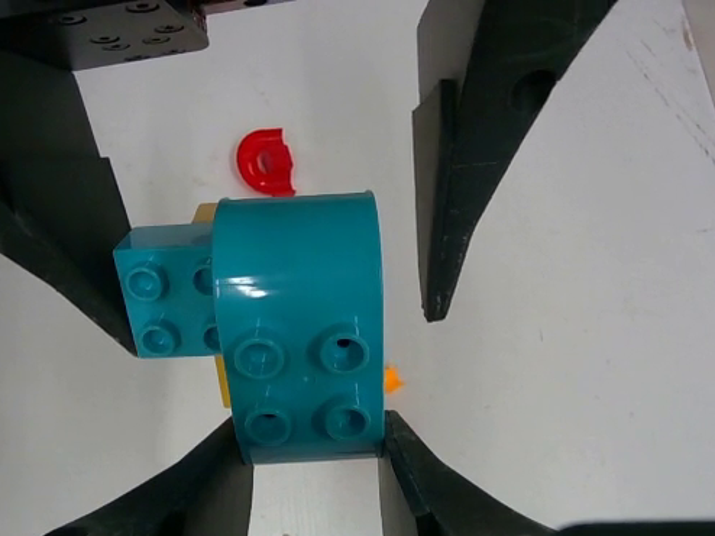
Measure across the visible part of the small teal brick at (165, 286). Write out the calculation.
True span: about 3.2 cm
Edge pixels: (161, 227), (171, 357)
Span in pixels = sqrt((171 - 161)^2 + (357 - 227)^2) = 130 px
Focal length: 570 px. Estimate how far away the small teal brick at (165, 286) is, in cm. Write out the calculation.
Distance from the camera = focal length * true span / span in pixels = 570 * 3.2 / 130 = 14.0 cm
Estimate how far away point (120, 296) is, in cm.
15.0
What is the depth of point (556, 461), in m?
0.426
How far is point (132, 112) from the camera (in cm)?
40.9
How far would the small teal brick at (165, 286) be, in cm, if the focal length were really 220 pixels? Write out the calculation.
Distance from the camera = focal length * true span / span in pixels = 220 * 3.2 / 130 = 5.4 cm
